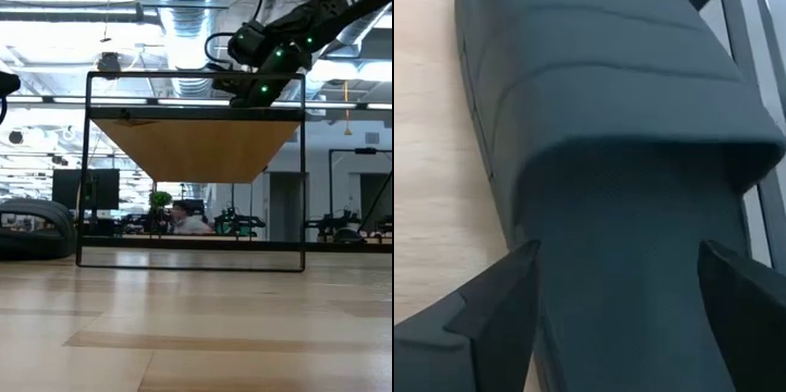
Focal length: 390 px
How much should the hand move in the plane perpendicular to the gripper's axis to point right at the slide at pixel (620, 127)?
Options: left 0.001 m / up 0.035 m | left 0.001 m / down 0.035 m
left 0.001 m / up 0.035 m
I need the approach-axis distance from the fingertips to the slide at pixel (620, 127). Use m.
0.006 m.
